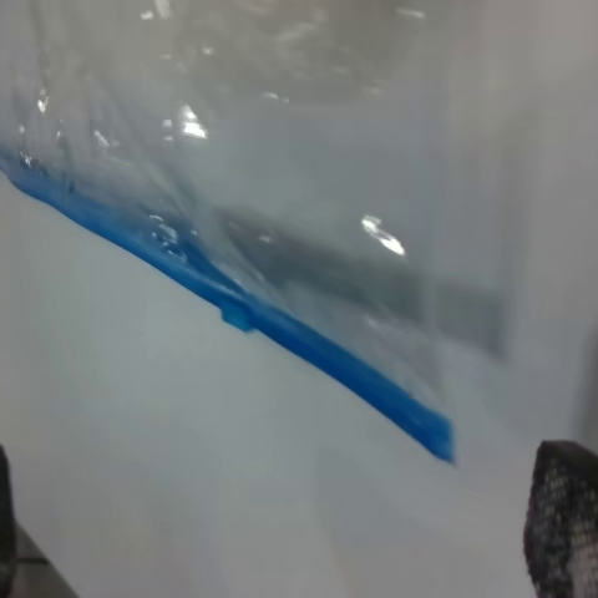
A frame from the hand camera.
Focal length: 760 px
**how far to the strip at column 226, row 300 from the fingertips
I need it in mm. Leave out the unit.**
78

